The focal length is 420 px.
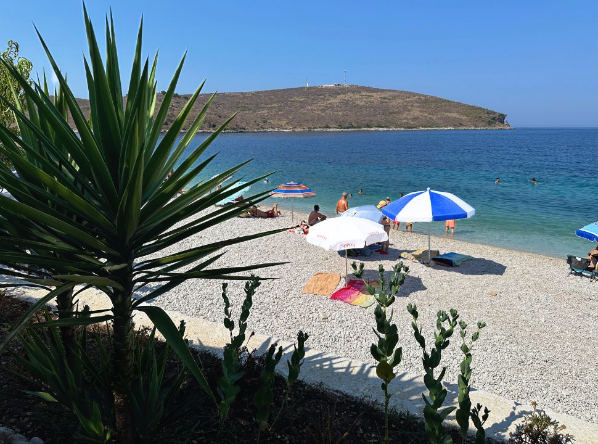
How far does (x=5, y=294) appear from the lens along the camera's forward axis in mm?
6676

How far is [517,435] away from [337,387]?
5.56ft

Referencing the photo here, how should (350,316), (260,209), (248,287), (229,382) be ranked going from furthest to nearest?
(260,209)
(350,316)
(248,287)
(229,382)

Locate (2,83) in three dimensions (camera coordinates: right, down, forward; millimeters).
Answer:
(-4709, -2196, 6699)

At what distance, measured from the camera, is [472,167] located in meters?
50.7

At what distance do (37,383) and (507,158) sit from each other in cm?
6931

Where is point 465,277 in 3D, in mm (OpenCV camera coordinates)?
(4509, 1514, 11461)

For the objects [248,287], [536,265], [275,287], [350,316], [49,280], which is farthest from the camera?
[536,265]

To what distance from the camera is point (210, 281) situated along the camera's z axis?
1011cm

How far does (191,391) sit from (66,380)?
1.10 metres

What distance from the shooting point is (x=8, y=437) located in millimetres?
2871

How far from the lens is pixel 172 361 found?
4492 millimetres

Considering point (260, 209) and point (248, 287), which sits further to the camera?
point (260, 209)

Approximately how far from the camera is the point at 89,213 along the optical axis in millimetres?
2064

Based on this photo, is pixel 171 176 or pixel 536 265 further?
pixel 536 265

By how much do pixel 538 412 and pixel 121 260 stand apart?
4.15 m

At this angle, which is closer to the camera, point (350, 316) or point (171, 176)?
point (171, 176)

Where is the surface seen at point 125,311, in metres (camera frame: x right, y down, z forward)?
(-1.05, 0.54, 2.56)

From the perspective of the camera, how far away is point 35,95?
223cm

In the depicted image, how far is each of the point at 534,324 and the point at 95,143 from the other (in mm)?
8977

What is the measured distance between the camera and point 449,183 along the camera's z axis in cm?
3794

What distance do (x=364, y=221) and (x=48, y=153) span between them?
26.1 ft

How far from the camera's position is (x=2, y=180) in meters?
2.12
